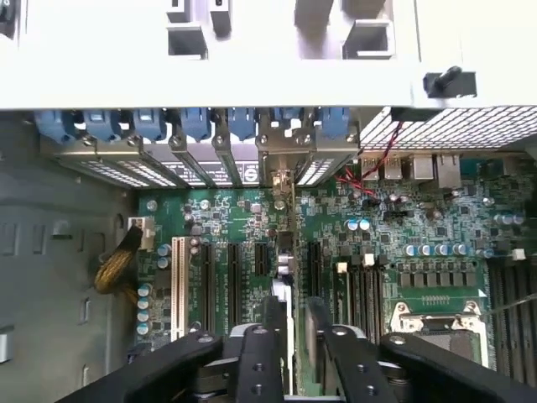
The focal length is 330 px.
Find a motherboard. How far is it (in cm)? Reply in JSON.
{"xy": [394, 255], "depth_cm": 25.8}
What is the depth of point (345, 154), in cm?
16.1
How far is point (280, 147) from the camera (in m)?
0.155
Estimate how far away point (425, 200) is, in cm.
26.4
